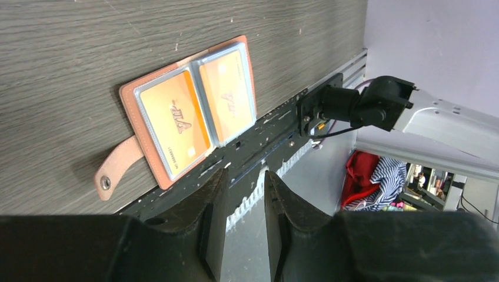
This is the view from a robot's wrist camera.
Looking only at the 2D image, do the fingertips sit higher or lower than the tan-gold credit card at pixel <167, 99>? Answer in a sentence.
In the 2D image, the fingertips appear lower than the tan-gold credit card at pixel <167, 99>.

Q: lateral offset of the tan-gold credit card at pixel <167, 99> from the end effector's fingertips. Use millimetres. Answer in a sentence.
The side-to-side move that centers the gripper on the tan-gold credit card at pixel <167, 99> is 68 mm to the left.

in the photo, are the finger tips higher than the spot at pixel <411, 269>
Yes.

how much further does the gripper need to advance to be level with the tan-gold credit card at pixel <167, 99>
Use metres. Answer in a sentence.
Moving straight along its axis, the tool tip reaches the level of the tan-gold credit card at pixel <167, 99> after 0.086 m.

